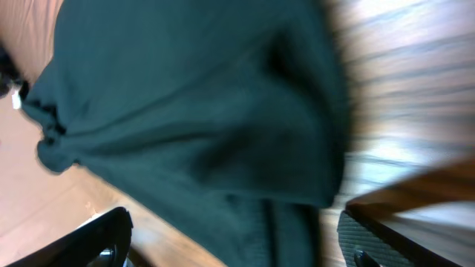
Figure out whether the dark cloth seen at (187, 97) lies left or right of the hand.

Left

Which way in the onboard image, up or down, gets the tool pointing at the dark cloth seen at (187, 97)?

Up

From the fingertips, how far forward (along the gripper axis) is the dark cloth seen at (187, 97)?

About 4.9 centimetres

